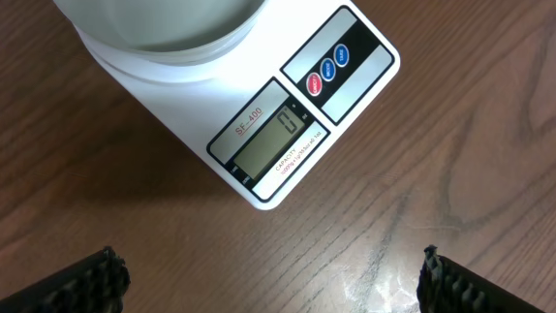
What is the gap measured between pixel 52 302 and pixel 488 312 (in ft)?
0.317

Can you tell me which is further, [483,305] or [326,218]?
[326,218]

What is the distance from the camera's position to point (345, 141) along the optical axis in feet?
0.771

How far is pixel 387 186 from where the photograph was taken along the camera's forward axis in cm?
23.4

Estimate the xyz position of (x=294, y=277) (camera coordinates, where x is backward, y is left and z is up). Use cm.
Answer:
(-22.3, -1.2, -8.6)

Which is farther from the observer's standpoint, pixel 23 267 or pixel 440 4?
pixel 440 4

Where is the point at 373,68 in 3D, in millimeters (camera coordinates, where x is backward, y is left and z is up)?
(-226, -68, 63)

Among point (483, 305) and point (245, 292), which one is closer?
point (483, 305)

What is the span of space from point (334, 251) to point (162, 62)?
168 millimetres

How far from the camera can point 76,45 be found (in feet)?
0.746

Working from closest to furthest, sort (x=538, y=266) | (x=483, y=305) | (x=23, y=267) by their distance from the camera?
(x=483, y=305)
(x=23, y=267)
(x=538, y=266)

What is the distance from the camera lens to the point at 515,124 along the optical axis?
0.806 ft

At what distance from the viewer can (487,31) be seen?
25.2 cm

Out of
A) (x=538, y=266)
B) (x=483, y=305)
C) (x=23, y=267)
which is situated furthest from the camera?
(x=538, y=266)

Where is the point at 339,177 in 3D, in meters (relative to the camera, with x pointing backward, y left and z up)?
(-0.232, -0.045, -0.016)

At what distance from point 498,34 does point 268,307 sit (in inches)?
10.89

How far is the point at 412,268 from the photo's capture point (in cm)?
22.9

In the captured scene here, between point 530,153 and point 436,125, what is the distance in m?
0.079

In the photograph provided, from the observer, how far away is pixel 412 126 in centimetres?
24.0

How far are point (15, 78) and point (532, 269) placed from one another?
0.407m

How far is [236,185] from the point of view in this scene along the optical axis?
20.9cm

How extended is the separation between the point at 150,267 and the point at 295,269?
10.2cm

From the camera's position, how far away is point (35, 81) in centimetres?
22.3
